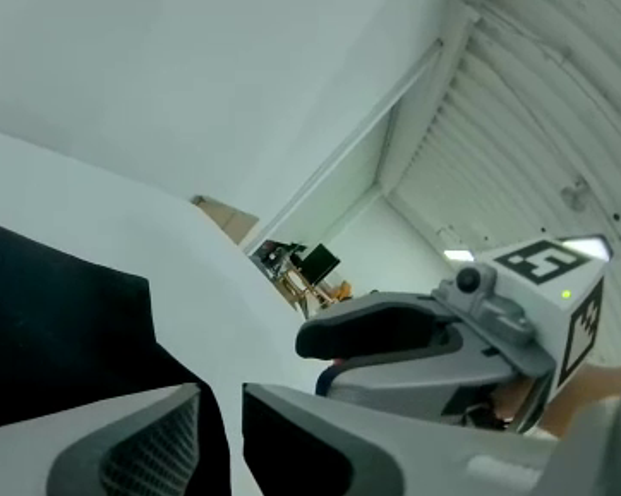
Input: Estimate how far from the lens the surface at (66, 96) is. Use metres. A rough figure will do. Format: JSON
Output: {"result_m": 0.28}
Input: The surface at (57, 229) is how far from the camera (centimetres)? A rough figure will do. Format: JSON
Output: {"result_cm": 17}
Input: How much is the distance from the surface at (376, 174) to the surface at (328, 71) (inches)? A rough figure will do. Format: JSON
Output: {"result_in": 147}
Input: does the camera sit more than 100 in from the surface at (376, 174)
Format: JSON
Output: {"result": true}
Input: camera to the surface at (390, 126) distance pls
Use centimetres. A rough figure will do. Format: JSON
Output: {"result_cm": 292}
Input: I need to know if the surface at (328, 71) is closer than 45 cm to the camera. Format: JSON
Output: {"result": false}
